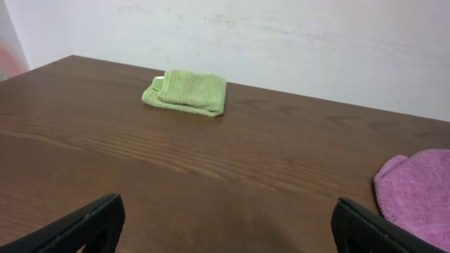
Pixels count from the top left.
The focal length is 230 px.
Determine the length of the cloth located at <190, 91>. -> Estimated 15.9 cm.
